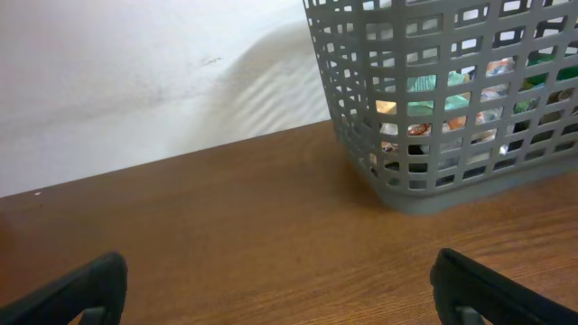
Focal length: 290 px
point <383, 252> depth from viewpoint - 309 millimetres.
point <394, 162> or point <442, 66> nearer camera - Point <442, 66>.
point <176, 101> depth estimate - 573 millimetres.
point <217, 60> camera distance - 550 millimetres.
